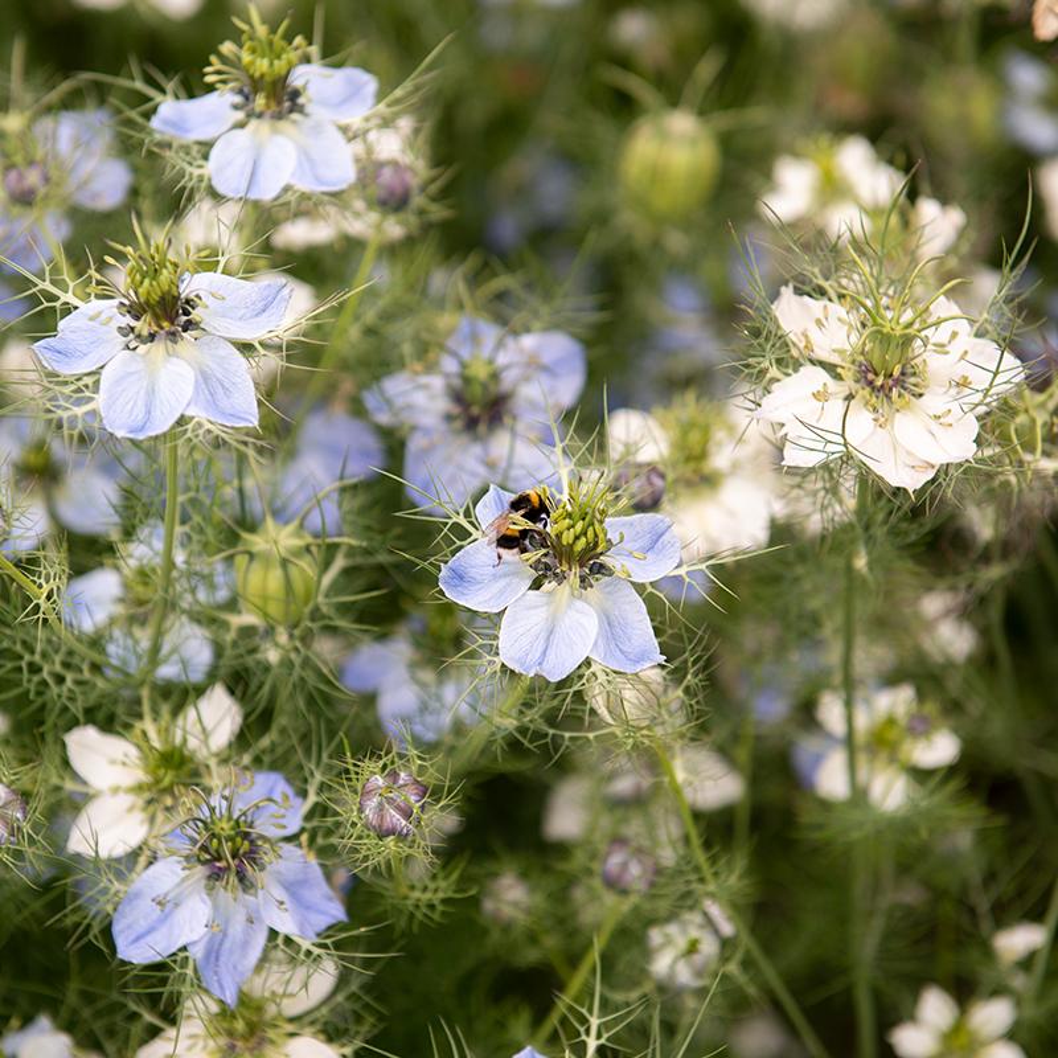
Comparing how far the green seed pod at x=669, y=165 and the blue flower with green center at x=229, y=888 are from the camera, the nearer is the blue flower with green center.
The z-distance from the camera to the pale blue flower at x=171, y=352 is 31.6cm.
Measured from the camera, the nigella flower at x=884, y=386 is 32.7cm away.
